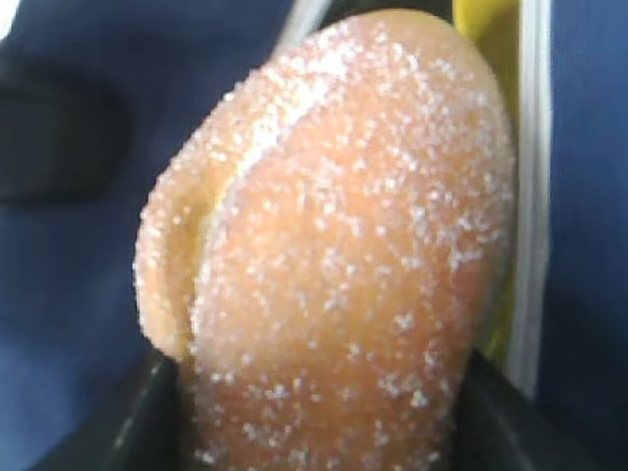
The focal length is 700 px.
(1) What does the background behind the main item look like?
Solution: A blurry dark blue surface
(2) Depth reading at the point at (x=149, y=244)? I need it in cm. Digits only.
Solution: 10.7
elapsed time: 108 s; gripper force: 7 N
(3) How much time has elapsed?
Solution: 108 s
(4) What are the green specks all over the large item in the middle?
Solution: The specks on it are white, not green.
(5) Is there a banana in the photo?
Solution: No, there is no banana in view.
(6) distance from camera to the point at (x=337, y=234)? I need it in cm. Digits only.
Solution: 9.3
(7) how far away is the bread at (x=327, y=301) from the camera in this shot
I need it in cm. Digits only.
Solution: 9.3
